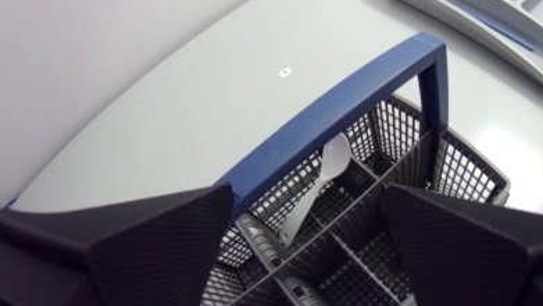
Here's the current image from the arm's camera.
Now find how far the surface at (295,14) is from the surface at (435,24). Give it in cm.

25.6

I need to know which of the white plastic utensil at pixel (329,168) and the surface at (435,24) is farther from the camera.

surface at (435,24)

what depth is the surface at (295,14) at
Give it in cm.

54.0

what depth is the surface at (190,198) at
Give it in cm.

8.5

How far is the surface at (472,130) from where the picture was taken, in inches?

12.2

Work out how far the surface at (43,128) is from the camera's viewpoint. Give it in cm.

57.4

